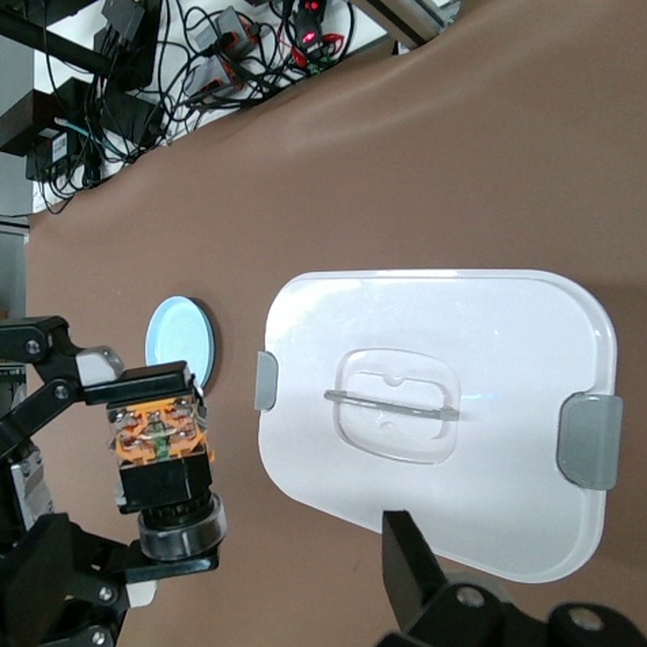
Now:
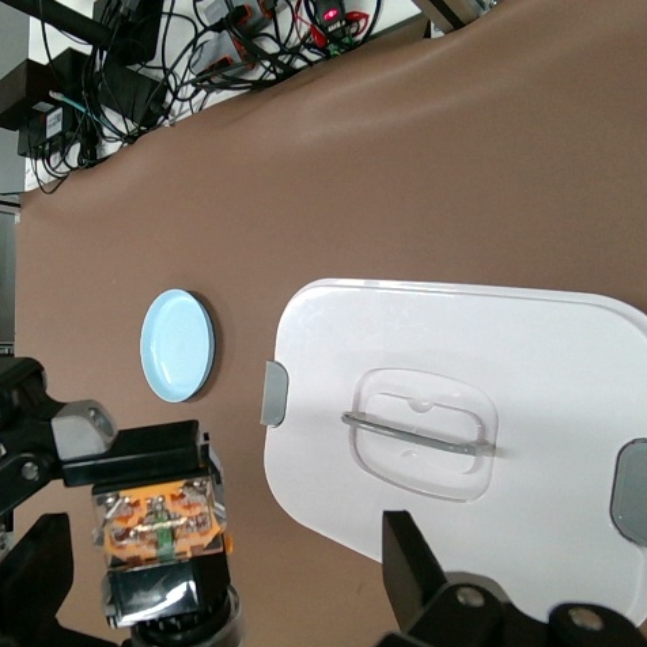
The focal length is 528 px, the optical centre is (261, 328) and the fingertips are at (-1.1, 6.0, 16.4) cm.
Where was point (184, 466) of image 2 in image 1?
[174, 387]
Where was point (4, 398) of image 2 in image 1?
[42, 338]
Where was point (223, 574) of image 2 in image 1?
[206, 474]
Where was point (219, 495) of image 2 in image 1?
[201, 412]
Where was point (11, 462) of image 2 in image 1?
[48, 387]
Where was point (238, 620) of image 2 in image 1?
[219, 516]
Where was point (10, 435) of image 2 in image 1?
[46, 368]
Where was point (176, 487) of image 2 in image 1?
[168, 403]
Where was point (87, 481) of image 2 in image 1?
[103, 401]
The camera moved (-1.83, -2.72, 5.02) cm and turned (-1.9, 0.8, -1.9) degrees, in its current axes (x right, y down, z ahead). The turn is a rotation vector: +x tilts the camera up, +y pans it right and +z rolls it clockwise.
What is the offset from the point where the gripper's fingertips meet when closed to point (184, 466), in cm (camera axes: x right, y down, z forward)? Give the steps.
In image 1: (174, 387)
Lens distortion: small
With the camera's turn undone = (174, 387) rotated by (1.9, -0.8, 1.9) degrees = (165, 366)
Disparity in y = 366 - 466 = -100 px
Pixels from centre = 366 - 328 = 38 px
Depth = (focal length × move down - pixels from centre × move ahead) / disparity = (528 × (-2.72) - 38 × 5.02) / (-100) = (-1436.16 - 190.76) / (-100) = -1626.92 / (-100) = 16.3 cm
Right of the camera = (x - centre x) × depth / focal length = (184 - 261) × 16.3 / 528 = -2.4 cm
Down from the camera = (y - centre y) × depth / focal length = (466 - 328) × 16.3 / 528 = 4.3 cm
Offset = (right, down, depth) - fingertips = (-2.4, 4.3, 16.3) - (-1.1, 6.0, 16.4) = (-1.3, -1.7, -0.1) cm
If I closed now, would that point be between the fingertips? maybe
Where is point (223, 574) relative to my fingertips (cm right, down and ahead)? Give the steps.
In image 1: (206, 474)
Lens distortion: small
With the camera's turn undone = (206, 474) rotated by (1.9, -0.8, 1.9) degrees = (195, 454)
Disparity in y = 454 - 574 = -120 px
Pixels from centre = 454 - 328 = 126 px
Depth = (focal length × move down - pixels from centre × move ahead) / disparity = (528 × (-2.72) - 126 × 5.02) / (-120) = (-1436.16 - 632.52) / (-120) = -2068.68 / (-120) = 17.2 cm
Right of the camera = (x - centre x) × depth / focal length = (223 - 261) × 17.2 / 528 = -1.2 cm
Down from the camera = (y - centre y) × depth / focal length = (574 - 328) × 17.2 / 528 = 8.0 cm
Offset = (right, down, depth) - fingertips = (-1.2, 8.0, 17.2) - (-1.1, 6.0, 16.4) = (-0.1, 2.0, 0.8) cm
If I closed now, would that point be between the fingertips? no
